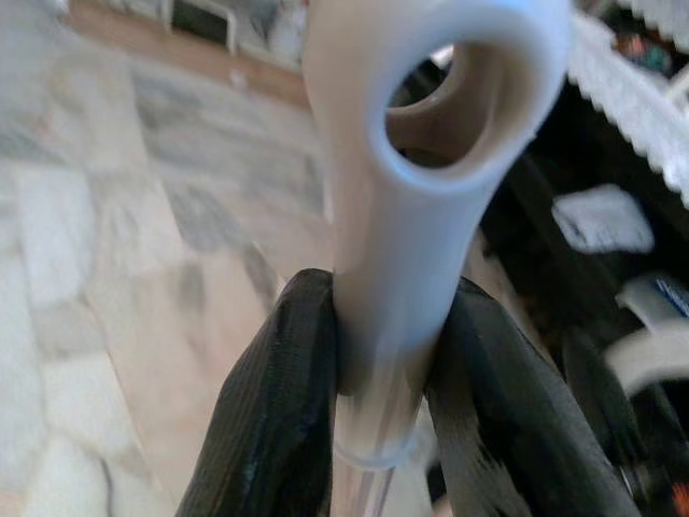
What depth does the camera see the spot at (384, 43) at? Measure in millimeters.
Roughly 63 millimeters.
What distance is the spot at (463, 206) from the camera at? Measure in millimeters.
That's 60 millimeters.
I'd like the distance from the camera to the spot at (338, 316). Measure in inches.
3 inches, roughly.
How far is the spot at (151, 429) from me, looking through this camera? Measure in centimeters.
It's about 78 centimeters away.
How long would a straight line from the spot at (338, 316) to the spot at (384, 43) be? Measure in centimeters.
About 4 centimeters, straight-line.
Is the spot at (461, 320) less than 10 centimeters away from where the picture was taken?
yes
